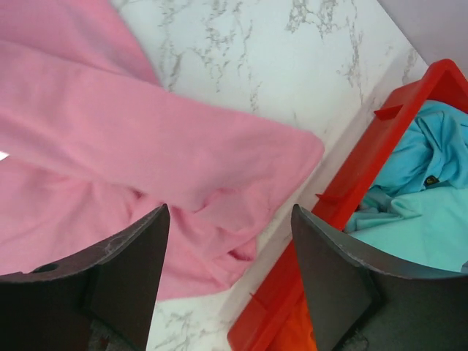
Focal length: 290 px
Query: Which side of the pink cloth at [106, 146] are the jaws on in the picture, left or right?
Result: Right.
Query: Which is it in the photo: is the red crate at [444, 84] to the left or to the right of the pink cloth at [106, 146]?
Result: Right.
Query: Judging by the image, which way, down or up, should the pink cloth at [106, 146] go to reach the red crate at [444, 84]?
Result: Up.
